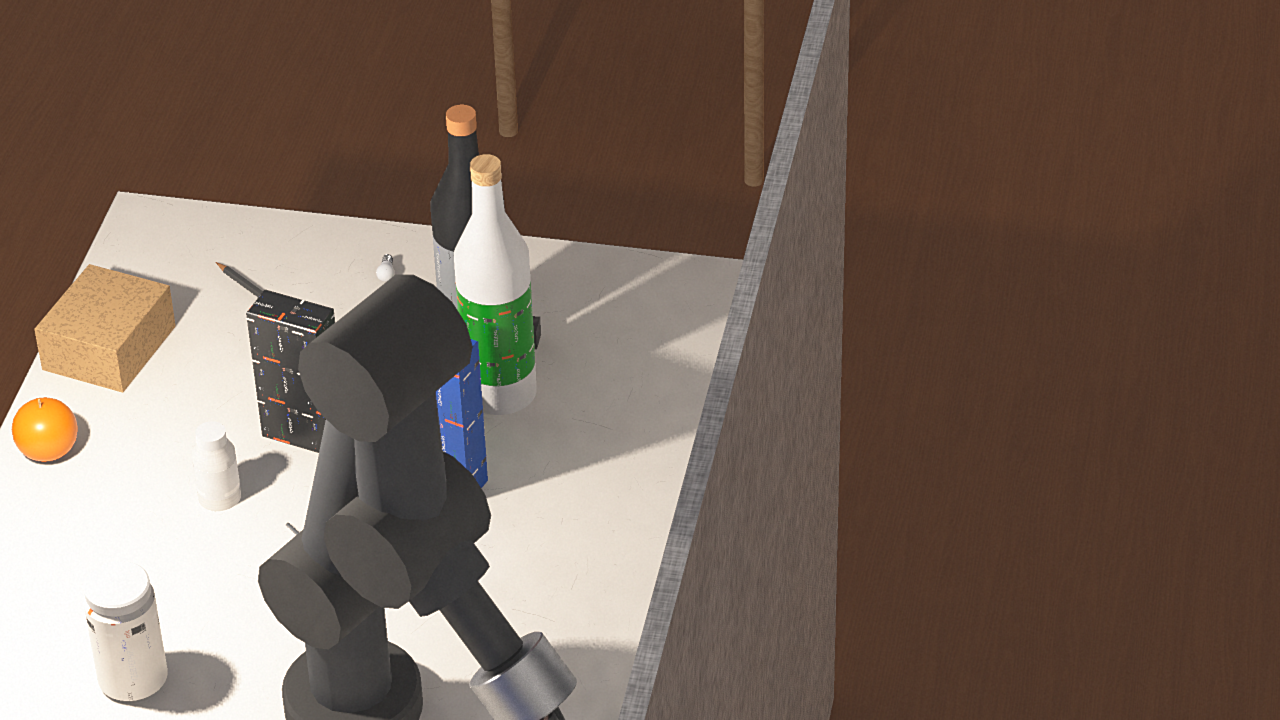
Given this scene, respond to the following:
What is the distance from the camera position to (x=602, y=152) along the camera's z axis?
16.349 feet

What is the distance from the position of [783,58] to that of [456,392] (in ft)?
6.277

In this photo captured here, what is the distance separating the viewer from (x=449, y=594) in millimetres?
2955

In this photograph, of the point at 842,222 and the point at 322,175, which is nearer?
the point at 842,222

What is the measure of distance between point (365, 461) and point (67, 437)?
0.669m

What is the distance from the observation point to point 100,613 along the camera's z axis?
3.165 meters

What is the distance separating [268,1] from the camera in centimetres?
528.6

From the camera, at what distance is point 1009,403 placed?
455.6 cm

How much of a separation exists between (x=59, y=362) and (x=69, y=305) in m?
0.061

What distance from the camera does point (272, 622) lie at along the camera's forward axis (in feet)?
10.885

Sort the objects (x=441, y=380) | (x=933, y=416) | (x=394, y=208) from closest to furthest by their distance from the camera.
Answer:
(x=441, y=380) < (x=933, y=416) < (x=394, y=208)

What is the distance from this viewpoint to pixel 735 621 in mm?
3125

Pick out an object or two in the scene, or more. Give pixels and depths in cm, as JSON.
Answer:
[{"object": "bulb", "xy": [385, 268], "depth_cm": 368.8}, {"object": "box", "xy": [278, 366], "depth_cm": 343.7}]

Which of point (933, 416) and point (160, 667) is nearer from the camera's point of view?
point (160, 667)

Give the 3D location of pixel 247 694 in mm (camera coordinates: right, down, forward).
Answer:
(-374, 319, 3247)

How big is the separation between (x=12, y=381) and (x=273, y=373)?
1280 millimetres

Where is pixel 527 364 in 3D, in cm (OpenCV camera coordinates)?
(-11.6, 0.5, 351.1)

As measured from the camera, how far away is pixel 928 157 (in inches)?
195.17
